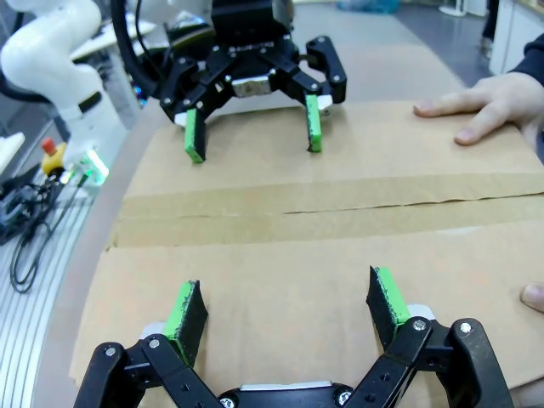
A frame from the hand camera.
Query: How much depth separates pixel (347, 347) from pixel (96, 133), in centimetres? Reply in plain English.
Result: About 42.1 cm.
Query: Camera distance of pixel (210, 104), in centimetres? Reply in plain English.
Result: It's roughly 24.4 cm from the lens.
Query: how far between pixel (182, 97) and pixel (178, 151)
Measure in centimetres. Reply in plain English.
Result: About 4.7 cm.
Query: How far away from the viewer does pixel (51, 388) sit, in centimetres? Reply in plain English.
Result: Depth: 21.9 cm.
